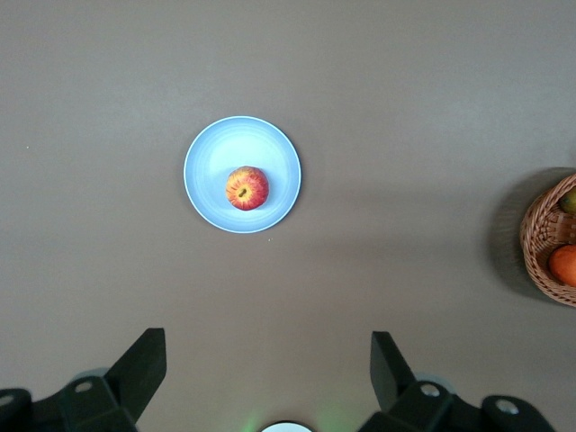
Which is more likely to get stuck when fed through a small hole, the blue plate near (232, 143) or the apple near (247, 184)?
the blue plate
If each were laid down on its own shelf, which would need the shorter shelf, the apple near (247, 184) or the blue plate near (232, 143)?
the apple
